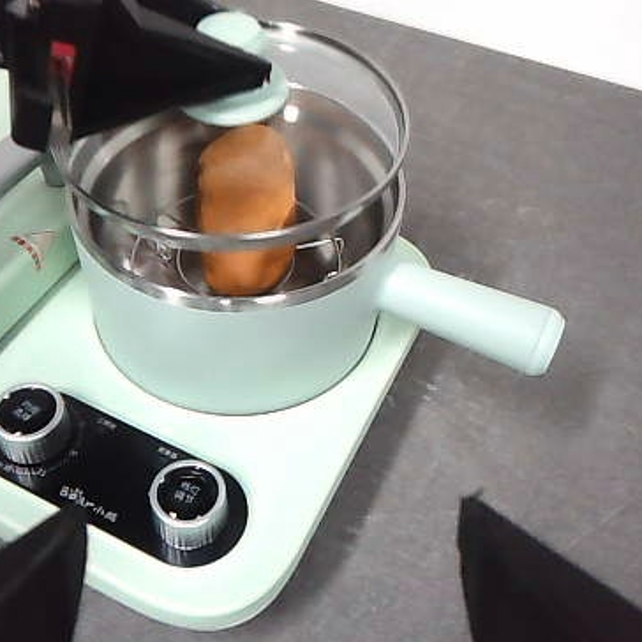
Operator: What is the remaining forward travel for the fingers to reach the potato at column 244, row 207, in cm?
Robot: About 25.5 centimetres along the axis.
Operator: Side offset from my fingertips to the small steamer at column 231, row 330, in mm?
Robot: Maybe 17 millimetres left.
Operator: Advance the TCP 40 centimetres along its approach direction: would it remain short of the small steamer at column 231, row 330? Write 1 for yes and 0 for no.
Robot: 0
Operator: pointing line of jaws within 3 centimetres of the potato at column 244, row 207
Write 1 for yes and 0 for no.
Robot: 1
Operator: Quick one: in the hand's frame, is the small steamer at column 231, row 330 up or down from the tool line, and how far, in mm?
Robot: The gripper should go 47 millimetres down.
